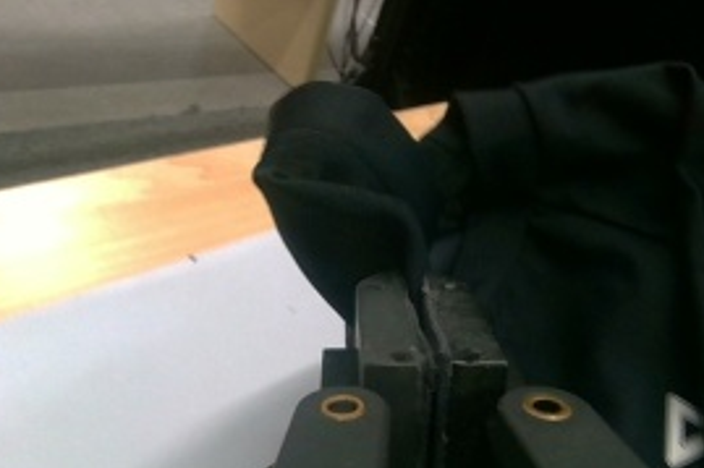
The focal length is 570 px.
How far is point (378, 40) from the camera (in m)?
1.398
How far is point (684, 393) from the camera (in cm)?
18.1
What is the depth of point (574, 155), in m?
0.188
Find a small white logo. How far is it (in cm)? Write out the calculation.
Position in the image: (684, 432)
Opposite edges: (686, 401), (686, 466)
Apparent size = 466 − 401 = 65 px
Physical size ≈ 2.0 cm
Distance from the camera = focal length × physical size / apparent size = 570 × 2.0 / 65 = 17.5 cm
